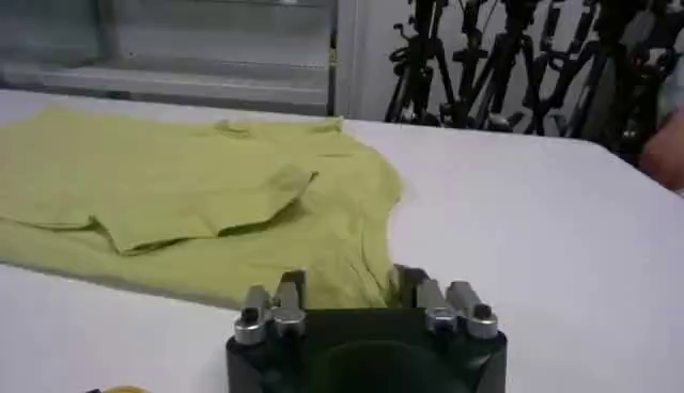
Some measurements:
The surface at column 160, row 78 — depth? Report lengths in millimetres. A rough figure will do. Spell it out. One thousand seventy millimetres.
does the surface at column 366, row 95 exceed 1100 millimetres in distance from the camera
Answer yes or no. Yes.
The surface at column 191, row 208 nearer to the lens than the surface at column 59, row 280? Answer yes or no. No.
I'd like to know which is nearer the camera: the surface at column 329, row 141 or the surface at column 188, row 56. The surface at column 329, row 141.
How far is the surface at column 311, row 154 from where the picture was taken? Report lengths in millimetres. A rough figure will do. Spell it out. Four hundred thirty millimetres.
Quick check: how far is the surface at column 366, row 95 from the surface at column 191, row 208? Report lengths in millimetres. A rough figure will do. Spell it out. One thousand two hundred sixty-three millimetres.
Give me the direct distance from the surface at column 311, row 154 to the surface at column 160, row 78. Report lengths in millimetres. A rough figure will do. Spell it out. Eight hundred eighty-seven millimetres.
